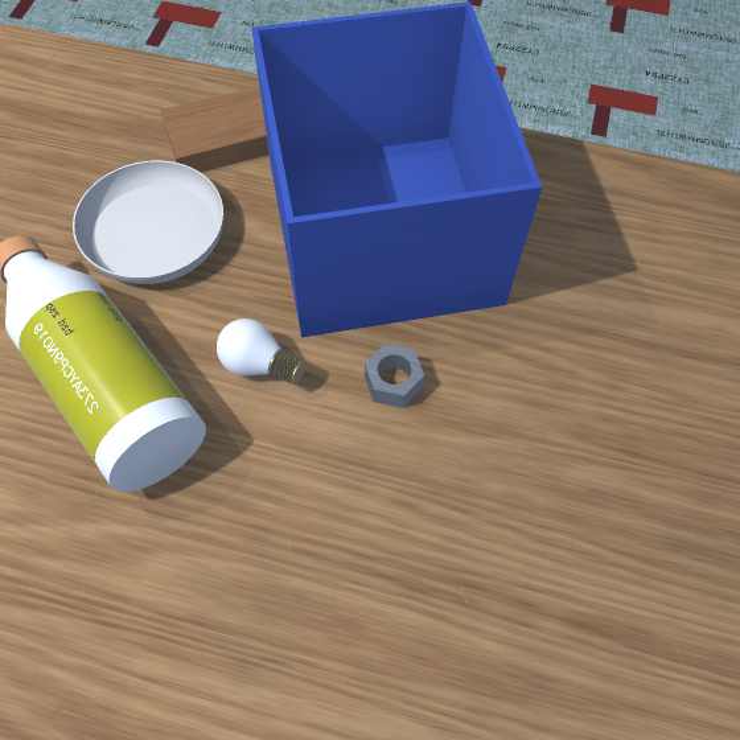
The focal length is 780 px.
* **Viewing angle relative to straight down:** 28 deg
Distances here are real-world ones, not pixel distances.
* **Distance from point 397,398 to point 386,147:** 210 millimeters
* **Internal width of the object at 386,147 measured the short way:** 129 millimeters
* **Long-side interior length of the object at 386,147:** 145 millimeters
